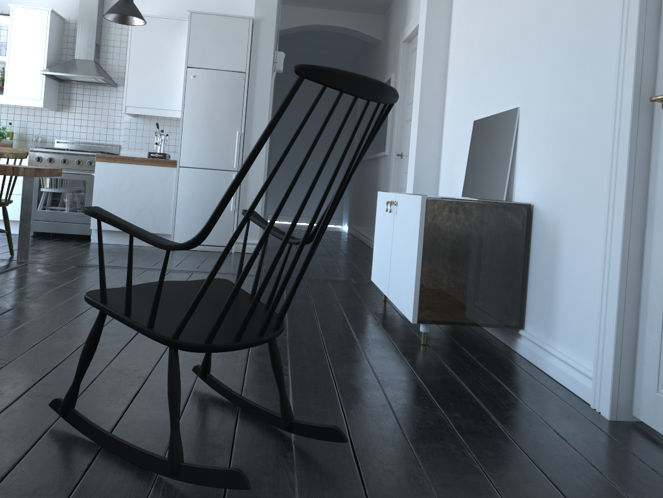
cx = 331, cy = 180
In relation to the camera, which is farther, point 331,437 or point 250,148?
point 250,148

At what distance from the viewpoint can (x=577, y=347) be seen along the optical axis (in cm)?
229

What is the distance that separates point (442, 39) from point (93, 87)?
4.03 meters

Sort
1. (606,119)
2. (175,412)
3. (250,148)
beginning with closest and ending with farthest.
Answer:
(175,412) < (606,119) < (250,148)

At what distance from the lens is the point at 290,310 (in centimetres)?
333

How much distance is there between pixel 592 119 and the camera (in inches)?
91.3

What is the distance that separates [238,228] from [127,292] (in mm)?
392

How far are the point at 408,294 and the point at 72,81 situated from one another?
5.08 meters

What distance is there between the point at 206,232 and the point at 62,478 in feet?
2.25

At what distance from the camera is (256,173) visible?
580cm

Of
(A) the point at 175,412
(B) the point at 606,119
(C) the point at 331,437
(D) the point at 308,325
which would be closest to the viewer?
(A) the point at 175,412

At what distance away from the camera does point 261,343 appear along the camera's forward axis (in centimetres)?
155

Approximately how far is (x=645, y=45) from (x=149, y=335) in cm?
188

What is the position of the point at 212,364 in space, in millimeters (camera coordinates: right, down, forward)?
(-477, 730, 2277)

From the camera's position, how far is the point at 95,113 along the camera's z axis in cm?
640

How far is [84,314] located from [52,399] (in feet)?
3.70

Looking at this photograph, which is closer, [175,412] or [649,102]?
[175,412]

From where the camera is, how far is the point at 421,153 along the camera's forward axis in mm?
4451

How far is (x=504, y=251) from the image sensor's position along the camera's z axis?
8325 millimetres

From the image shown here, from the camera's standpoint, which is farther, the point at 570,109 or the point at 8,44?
the point at 8,44

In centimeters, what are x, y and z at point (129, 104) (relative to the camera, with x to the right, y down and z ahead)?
(-210, -80, 592)

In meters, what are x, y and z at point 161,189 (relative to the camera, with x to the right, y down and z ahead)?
(-1.68, 0.09, 5.64)

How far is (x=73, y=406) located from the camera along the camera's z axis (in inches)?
64.3
